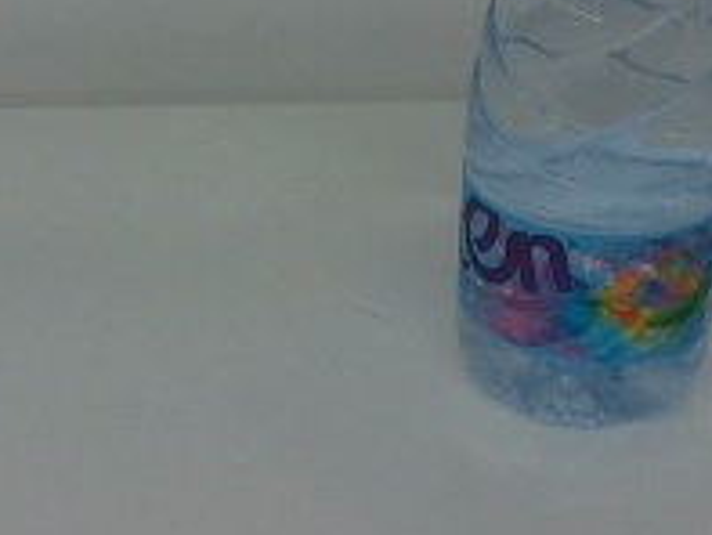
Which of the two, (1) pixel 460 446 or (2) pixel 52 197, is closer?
(1) pixel 460 446

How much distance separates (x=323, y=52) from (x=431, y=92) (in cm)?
4.9

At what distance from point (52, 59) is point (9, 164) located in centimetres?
9.7

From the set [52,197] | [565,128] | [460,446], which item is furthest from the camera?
[52,197]

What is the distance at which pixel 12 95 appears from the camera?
25.68 inches

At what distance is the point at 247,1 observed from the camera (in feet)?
2.115

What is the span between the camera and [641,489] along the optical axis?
0.423m

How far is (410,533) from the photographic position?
0.406 meters

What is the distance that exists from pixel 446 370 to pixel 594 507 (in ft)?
0.214

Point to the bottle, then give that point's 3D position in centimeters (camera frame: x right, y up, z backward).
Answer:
(601, 103), at (5.6, 3.8, -38.0)

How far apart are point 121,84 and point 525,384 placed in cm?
29.4

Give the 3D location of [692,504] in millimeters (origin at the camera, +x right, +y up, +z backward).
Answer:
(82, -58, -420)

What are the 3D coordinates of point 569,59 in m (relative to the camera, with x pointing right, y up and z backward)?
(0.049, 0.048, -0.380)

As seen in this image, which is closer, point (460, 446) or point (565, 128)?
point (565, 128)

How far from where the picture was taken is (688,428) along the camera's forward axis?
1.464ft

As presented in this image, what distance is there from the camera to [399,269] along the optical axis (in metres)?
0.510

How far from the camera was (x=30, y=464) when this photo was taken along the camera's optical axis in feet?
1.379

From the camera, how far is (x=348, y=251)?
52.0 cm
